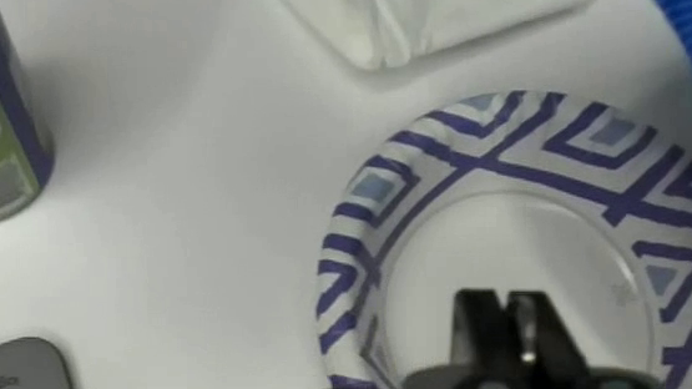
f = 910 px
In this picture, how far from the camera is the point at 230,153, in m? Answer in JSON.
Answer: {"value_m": 0.331}
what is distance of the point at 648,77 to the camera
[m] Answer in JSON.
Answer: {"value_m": 0.365}
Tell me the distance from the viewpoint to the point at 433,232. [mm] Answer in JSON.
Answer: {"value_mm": 328}
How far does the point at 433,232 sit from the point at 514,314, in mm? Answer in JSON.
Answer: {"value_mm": 171}
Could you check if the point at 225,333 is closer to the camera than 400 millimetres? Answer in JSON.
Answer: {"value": true}
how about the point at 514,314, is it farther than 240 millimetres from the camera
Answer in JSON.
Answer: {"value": false}
